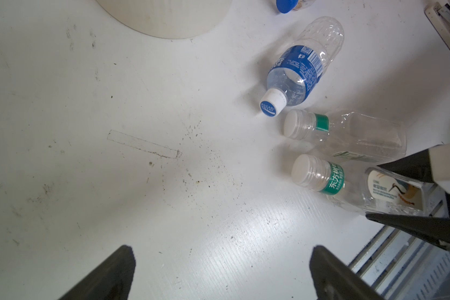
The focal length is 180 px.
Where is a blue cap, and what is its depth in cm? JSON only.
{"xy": [285, 1], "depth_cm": 28.5}
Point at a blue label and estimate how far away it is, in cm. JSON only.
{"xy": [300, 59], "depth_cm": 23.2}
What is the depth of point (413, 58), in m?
0.39
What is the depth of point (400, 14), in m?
0.40
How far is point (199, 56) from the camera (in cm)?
26.4
